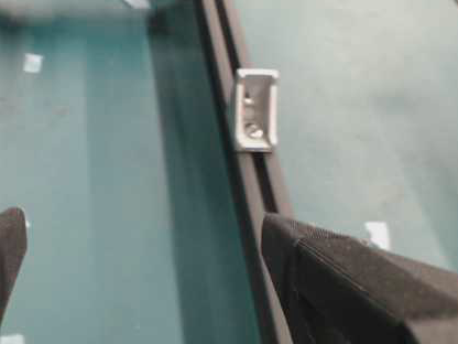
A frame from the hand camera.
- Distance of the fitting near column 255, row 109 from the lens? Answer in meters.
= 0.338
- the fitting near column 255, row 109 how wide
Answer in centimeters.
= 2.1
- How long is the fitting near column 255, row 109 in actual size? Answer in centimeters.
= 3.9
